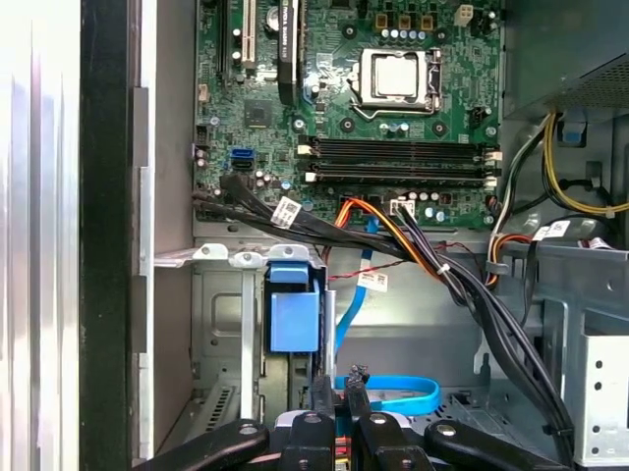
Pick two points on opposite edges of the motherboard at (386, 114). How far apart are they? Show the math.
Physical size ≈ 24.4 cm
Opposite edges: (196, 114), (498, 114)
Size in pixels = 498 − 196 = 302 px
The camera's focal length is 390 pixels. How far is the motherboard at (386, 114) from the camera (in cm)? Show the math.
Depth = focal length × physical size ÷ size in pixels = 390 × 24.4 ÷ 302 = 31.5 cm
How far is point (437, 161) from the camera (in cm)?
31.0
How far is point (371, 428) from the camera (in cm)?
10.7
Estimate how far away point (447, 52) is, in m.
0.313
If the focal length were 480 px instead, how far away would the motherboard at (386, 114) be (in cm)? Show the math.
Depth = focal length × physical size ÷ size in pixels = 480 × 24.4 ÷ 302 = 38.8 cm
